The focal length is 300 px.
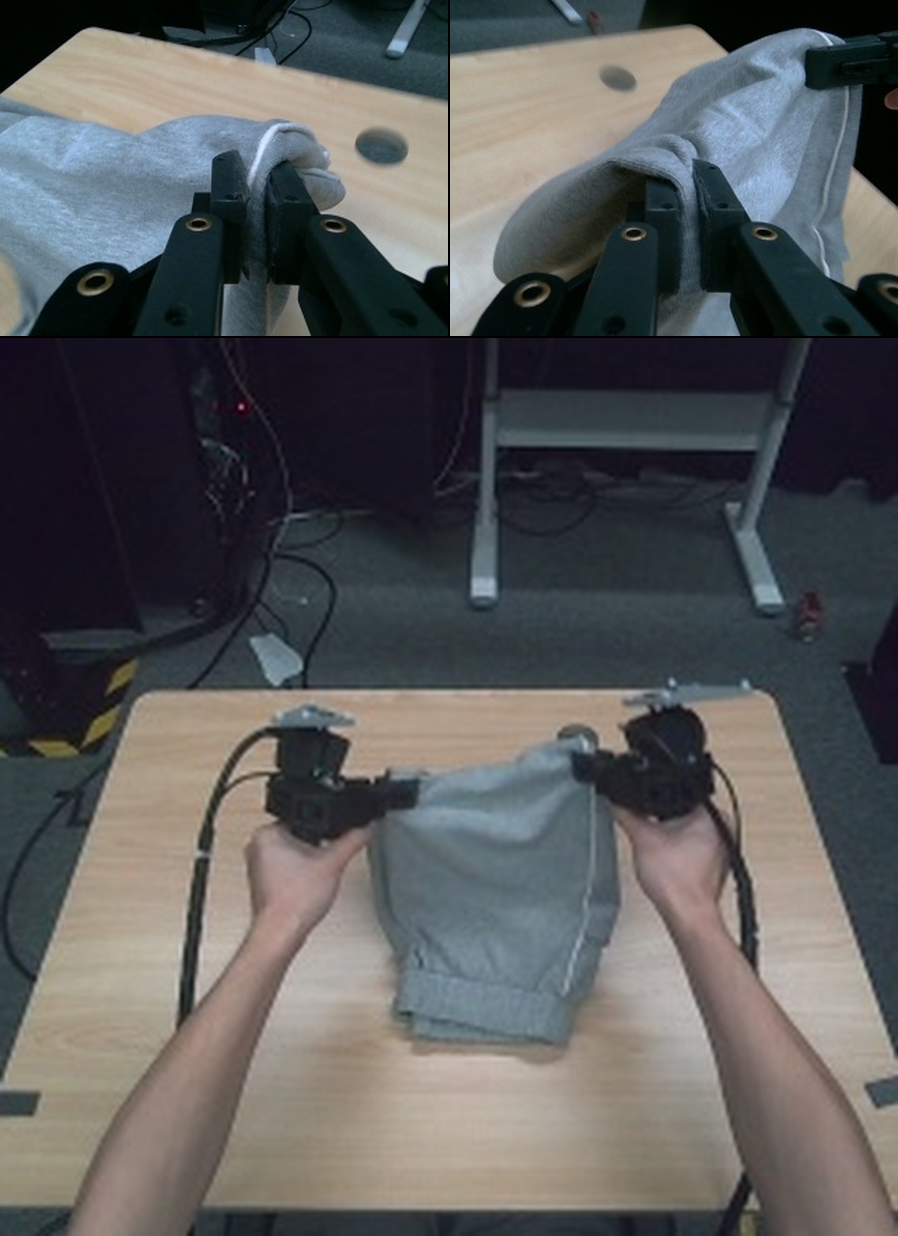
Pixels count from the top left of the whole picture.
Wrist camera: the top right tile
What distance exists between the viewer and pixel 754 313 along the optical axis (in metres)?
0.067

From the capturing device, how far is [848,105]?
206 millimetres

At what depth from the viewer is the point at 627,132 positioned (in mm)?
346

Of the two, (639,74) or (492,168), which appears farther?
(639,74)

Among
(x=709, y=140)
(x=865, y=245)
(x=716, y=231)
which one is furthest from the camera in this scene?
(x=865, y=245)

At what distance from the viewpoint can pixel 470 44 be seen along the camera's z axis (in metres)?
1.162

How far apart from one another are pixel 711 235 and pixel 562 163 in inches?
9.50

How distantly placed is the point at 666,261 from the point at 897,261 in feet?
1.417

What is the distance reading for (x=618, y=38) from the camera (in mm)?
452

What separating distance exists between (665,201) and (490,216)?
0.697 feet

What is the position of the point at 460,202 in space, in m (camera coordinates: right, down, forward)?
(-0.171, 0.028, 0.230)

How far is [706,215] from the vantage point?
8.1 cm

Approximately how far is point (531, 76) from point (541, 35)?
4.048ft

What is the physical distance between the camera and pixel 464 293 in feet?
0.650

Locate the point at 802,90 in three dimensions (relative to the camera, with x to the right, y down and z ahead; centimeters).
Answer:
(7.9, -4.8, 19.5)

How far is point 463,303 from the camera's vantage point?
0.639 ft

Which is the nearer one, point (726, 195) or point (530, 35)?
point (726, 195)
